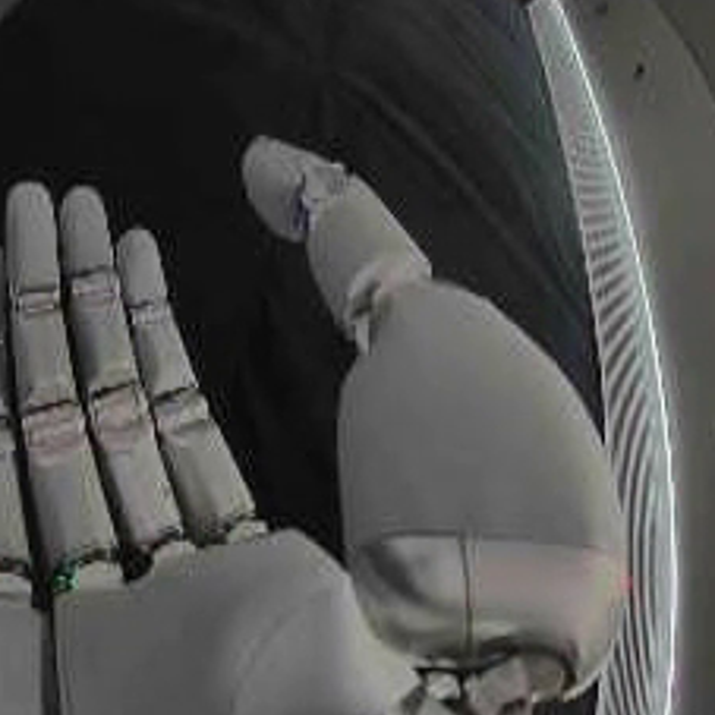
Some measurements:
Is the spot at (637, 92) out past 1.2 m from the camera? (Y/N) Y
Distance from the spot at (584, 80) to the spot at (388, 61), in meters? about 1.88 m
What's the z-distance of the spot at (388, 61) from the camera, in meters? about 1.25 m
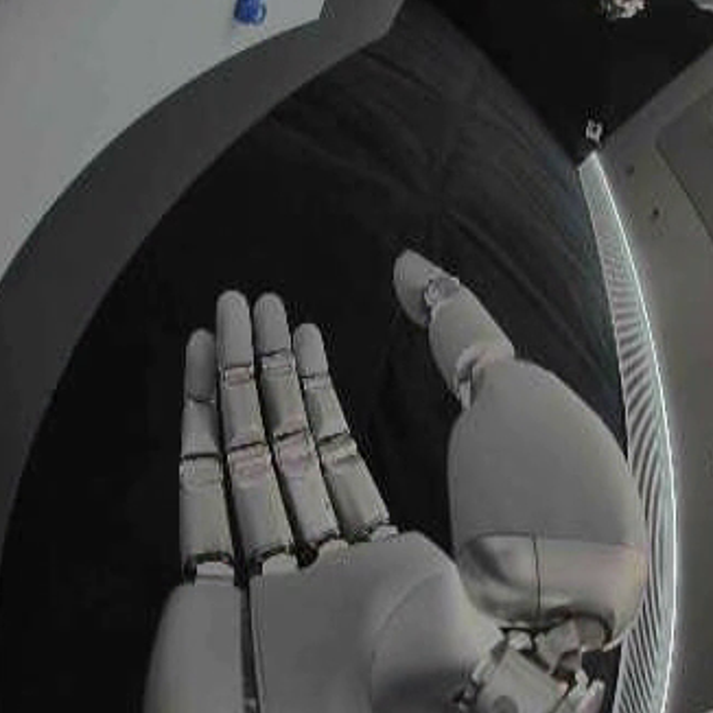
Is the spot at (615, 329) out past 3.7 m from the camera? (Y/N) N
Distance from the spot at (569, 309) to the spot at (488, 224), in meters? about 0.64 m
What's the z-distance of the spot at (574, 298) from the camera, in meters? about 1.40 m
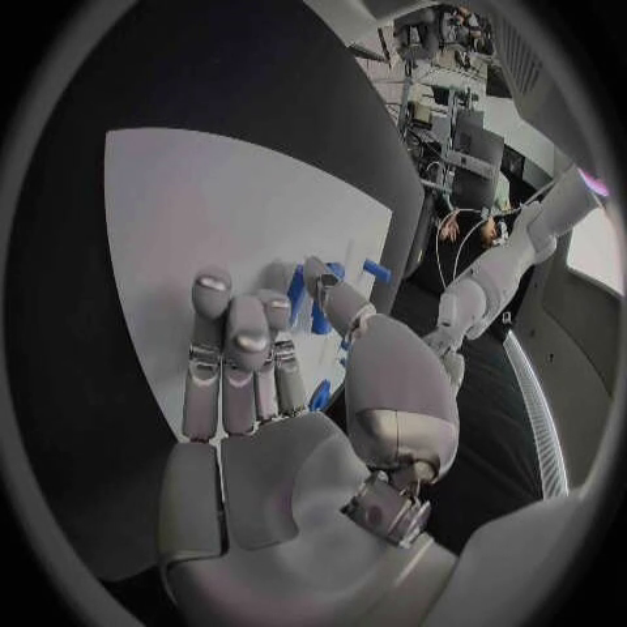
Is the spot at (333, 349) out past 0.2 m from the camera? (Y/N) Y
Distance from the spot at (230, 227) to the spot at (333, 349), in meters? about 0.25 m
What's the z-distance of the spot at (371, 145) from the camera, in meters? about 0.18 m
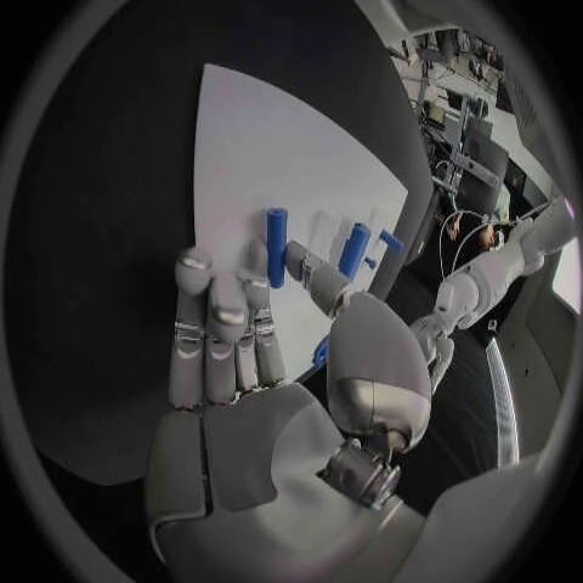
Is the spot at (199, 242) out past 0.066 m from the camera? (Y/N) Y
Distance from the spot at (199, 242) to the spot at (275, 267), in meters? about 0.06 m
What's the z-distance of the spot at (235, 169) from the camera, in meters? about 0.09 m
